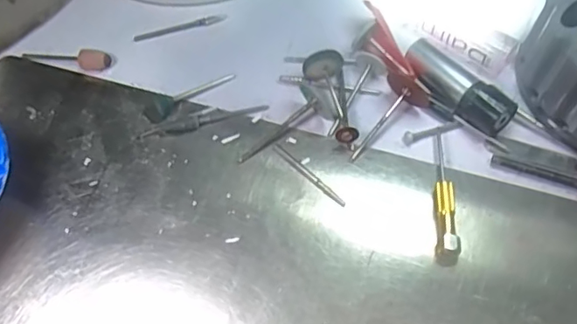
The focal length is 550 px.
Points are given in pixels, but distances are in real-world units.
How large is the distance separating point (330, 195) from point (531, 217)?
9.0 cm

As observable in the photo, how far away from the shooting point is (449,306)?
0.713ft

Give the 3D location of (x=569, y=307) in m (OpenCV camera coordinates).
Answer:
(0.114, 0.059, 0.217)

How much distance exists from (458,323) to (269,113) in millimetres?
128

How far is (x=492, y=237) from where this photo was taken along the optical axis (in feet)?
0.763

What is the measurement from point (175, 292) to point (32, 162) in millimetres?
91

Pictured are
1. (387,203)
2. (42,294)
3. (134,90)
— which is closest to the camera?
(42,294)

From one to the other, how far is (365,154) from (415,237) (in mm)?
47

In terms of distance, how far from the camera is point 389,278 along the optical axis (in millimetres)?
223

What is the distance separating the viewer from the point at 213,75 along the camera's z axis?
280 mm

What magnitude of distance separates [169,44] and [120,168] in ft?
0.254

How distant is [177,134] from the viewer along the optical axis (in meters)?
0.258

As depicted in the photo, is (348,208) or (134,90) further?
(134,90)

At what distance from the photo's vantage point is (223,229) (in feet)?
0.768

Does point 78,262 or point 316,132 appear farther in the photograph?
point 316,132

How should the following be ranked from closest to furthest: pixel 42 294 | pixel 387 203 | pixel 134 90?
pixel 42 294 < pixel 387 203 < pixel 134 90

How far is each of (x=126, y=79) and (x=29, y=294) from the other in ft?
0.370

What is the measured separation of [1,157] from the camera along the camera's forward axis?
19.6 centimetres

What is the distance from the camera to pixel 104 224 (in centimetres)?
23.5

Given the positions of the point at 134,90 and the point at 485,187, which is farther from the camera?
the point at 134,90

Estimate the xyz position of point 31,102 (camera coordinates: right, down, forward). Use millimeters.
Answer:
(-122, -28, 265)

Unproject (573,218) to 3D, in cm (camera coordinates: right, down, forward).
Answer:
(12.7, 2.5, 23.8)

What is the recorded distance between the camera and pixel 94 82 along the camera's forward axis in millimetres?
276
